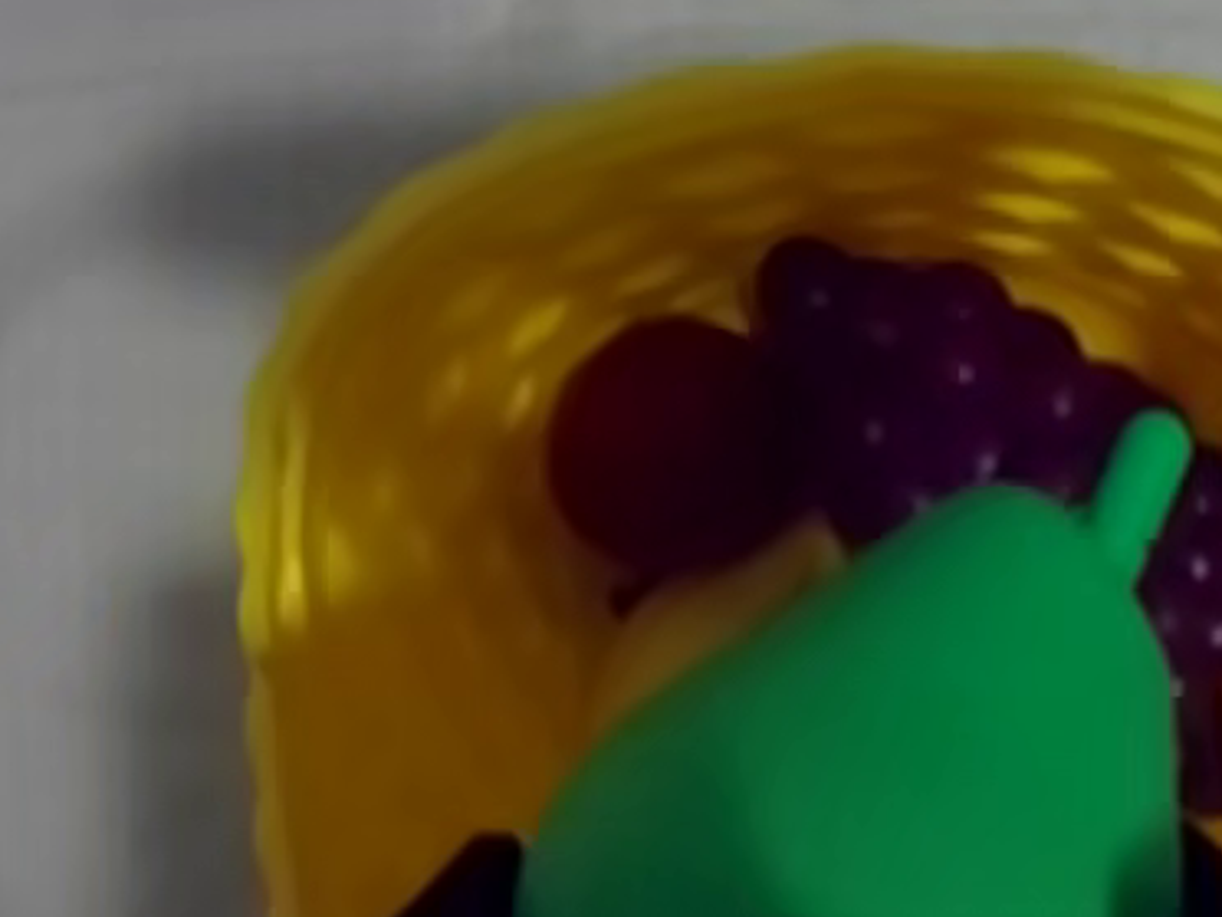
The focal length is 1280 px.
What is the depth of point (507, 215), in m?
0.190
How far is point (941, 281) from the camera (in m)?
0.232
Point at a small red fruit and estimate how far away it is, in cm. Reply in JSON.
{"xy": [648, 442], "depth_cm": 24.3}
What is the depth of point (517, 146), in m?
0.177
